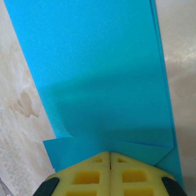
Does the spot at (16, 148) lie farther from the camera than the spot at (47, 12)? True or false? true
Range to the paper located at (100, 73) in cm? 7.8 cm
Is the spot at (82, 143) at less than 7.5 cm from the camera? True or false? false
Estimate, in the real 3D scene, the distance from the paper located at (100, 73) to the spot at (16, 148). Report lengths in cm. 24.1 cm
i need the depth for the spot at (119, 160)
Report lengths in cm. 8.0 cm
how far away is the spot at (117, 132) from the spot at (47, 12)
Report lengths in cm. 7.7 cm
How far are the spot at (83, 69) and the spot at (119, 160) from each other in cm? 5.1 cm
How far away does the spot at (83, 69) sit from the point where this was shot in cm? 8.6 cm
